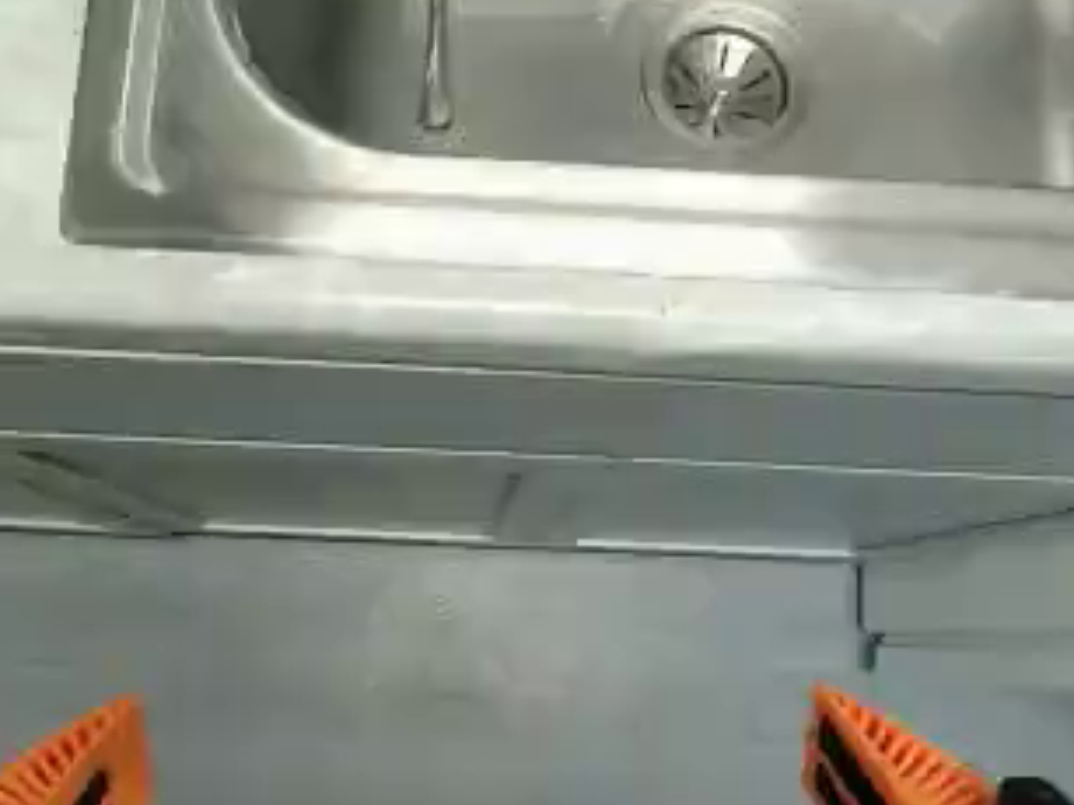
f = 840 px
Question: Would the drain go between two walls 0.072 metres apart? Answer yes or no.
Answer: no

Question: depth of the drain
Answer: 0.556 metres

